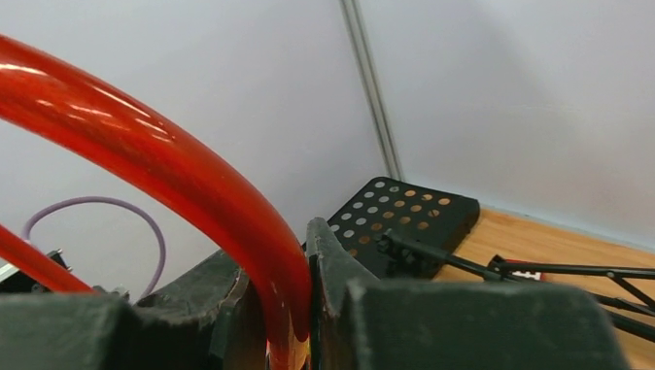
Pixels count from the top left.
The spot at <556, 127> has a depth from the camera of 73.5 centimetres.
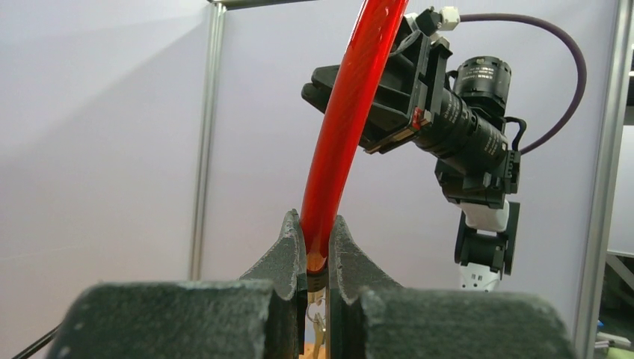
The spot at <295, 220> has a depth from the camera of 12.2 centimetres.
